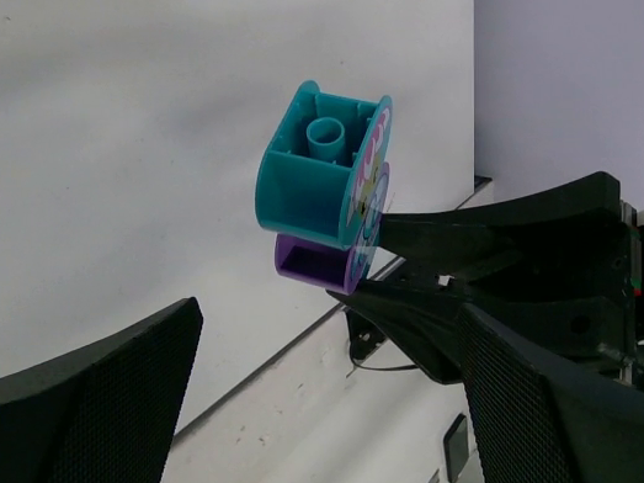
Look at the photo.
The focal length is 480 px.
real distance pixel 500,147 to pixel 15,190	0.65 meters
real distance pixel 152,431 to pixel 33,59	0.25 meters
real distance pixel 37,319 to pixel 437,417	0.71 meters
pixel 437,417 depth	0.84 meters
relative depth pixel 33,59 wrt pixel 152,431	0.16 meters
pixel 15,190 distance to camera	0.28 meters
pixel 500,147 depth from viewpoint	0.73 meters
sensor-to-pixel 185,311 distance	0.14 meters
